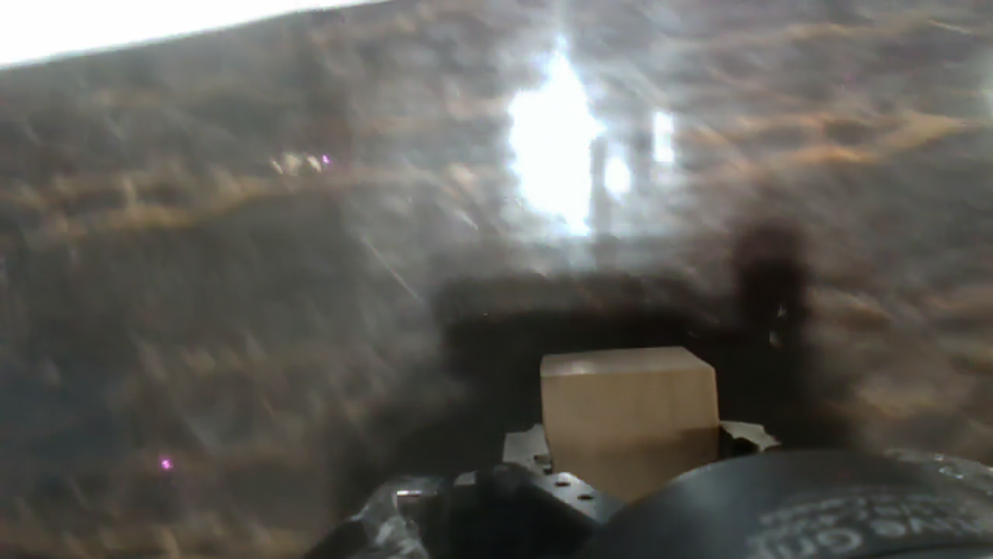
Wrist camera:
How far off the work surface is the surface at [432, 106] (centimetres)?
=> 0.0 centimetres
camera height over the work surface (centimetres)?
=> 26.9 centimetres
